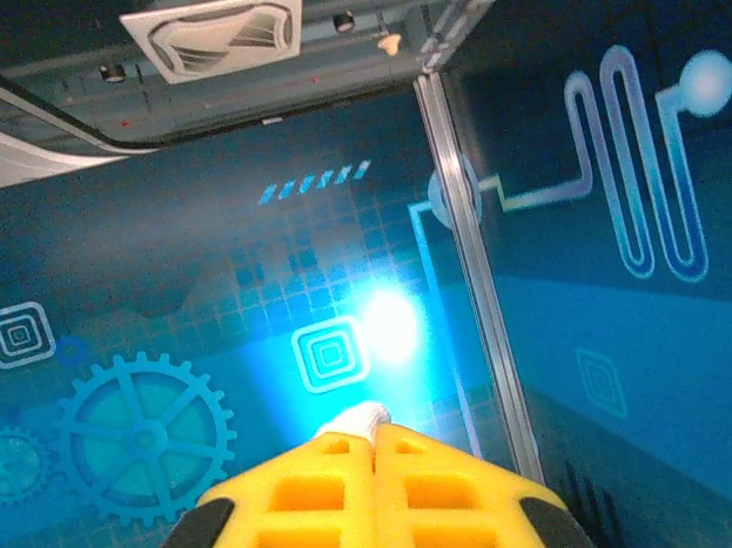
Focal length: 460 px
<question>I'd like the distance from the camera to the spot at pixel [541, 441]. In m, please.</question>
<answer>0.761 m</answer>
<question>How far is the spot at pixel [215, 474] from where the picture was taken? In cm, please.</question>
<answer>75.7 cm</answer>
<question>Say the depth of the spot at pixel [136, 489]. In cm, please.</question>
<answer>74.0 cm</answer>
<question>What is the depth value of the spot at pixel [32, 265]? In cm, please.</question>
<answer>70.0 cm</answer>
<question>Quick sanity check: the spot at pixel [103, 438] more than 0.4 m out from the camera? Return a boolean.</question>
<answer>True</answer>
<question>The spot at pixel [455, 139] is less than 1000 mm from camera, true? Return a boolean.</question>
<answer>True</answer>
